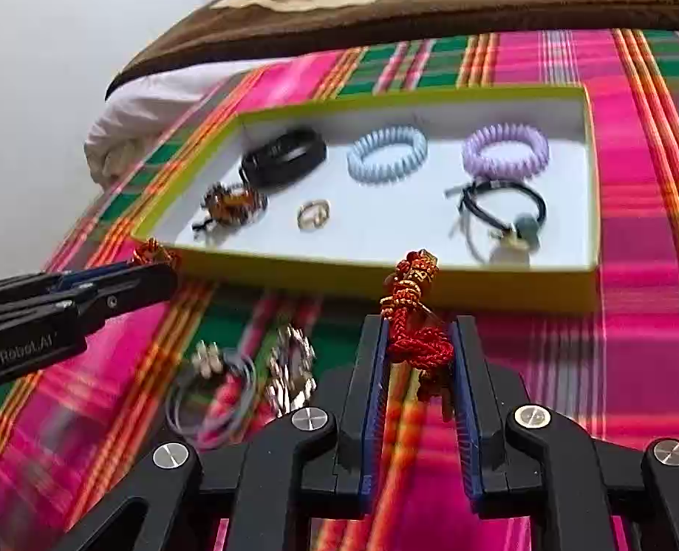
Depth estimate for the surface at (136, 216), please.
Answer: 37.0 cm
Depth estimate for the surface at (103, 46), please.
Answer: 137.6 cm
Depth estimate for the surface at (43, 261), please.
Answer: 130.6 cm
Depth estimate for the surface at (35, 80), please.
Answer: 116.5 cm
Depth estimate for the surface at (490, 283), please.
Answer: 18.1 cm
